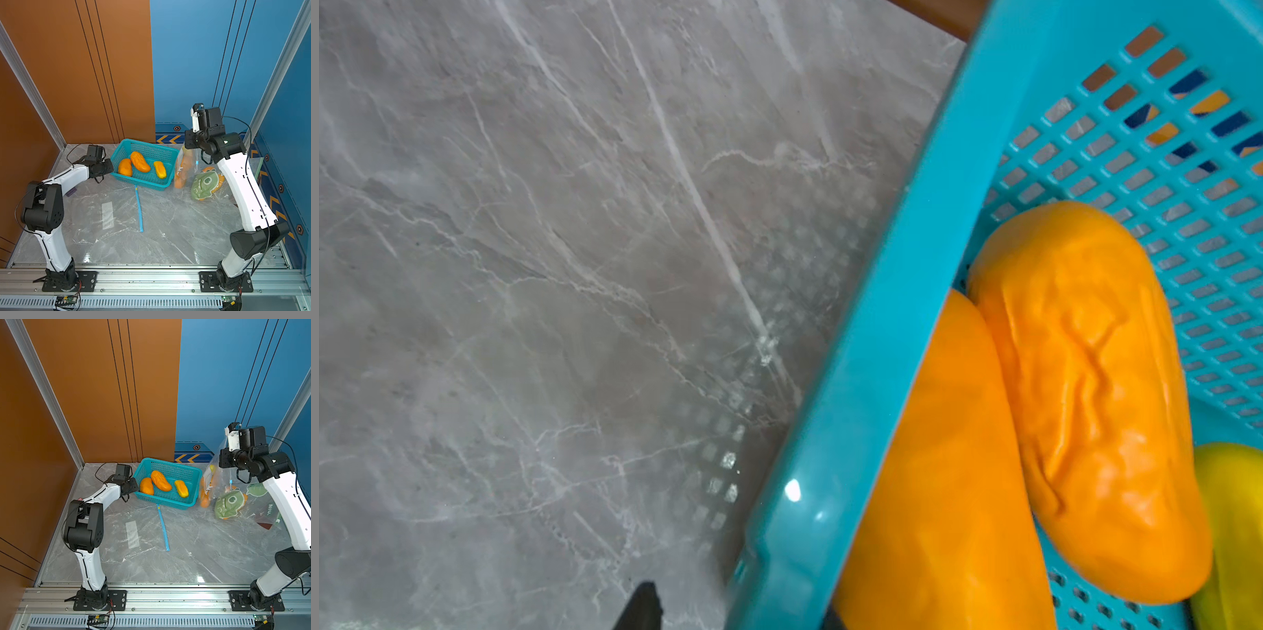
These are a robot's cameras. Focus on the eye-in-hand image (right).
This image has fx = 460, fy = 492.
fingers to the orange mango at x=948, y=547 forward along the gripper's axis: 0.9 inches
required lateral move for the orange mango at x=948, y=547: right
